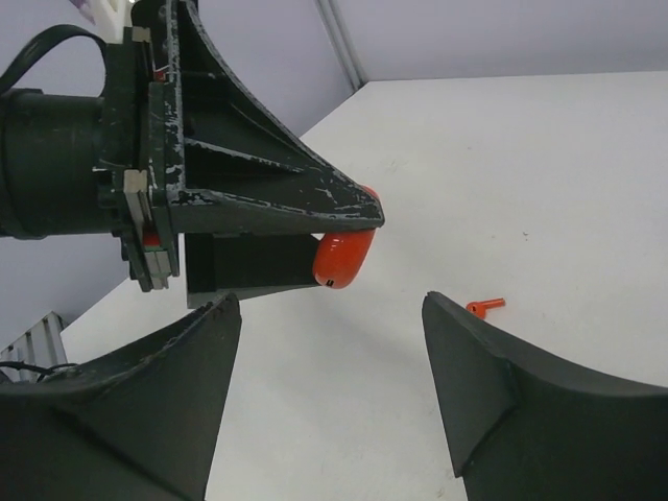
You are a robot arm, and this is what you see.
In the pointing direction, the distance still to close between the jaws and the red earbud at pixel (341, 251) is 2.6 centimetres.
